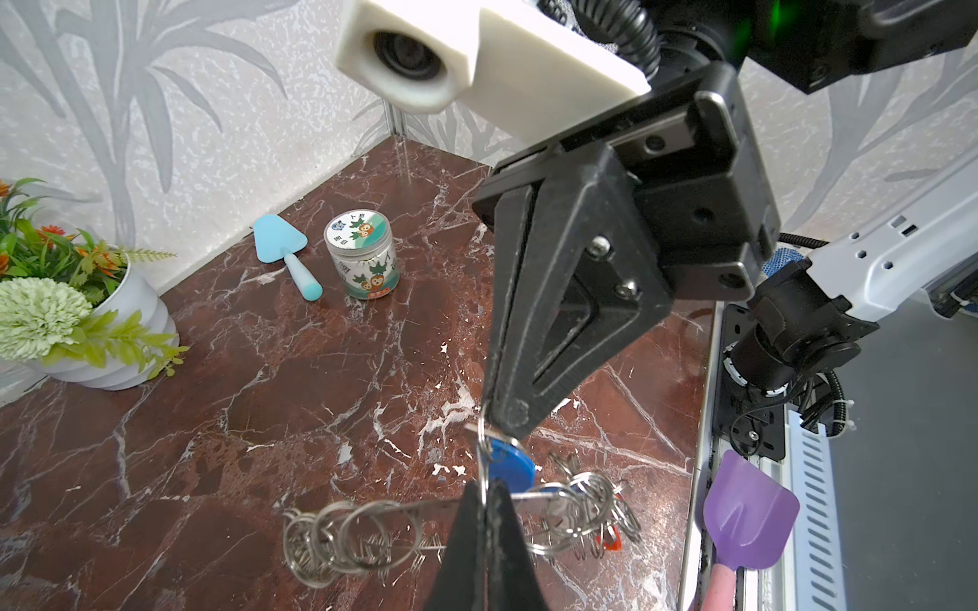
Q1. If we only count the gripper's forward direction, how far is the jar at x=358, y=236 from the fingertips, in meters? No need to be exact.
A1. 0.37

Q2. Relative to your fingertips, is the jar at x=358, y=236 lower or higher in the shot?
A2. higher

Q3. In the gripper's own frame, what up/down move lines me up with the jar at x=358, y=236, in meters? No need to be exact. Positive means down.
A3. 0.04

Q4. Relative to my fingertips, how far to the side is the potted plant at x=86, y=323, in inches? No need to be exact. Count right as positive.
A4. -14

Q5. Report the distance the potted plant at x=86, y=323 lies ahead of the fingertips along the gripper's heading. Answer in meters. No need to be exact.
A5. 0.21

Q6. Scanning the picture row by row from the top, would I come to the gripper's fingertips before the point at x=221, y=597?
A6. yes

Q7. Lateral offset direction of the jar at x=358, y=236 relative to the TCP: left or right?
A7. left

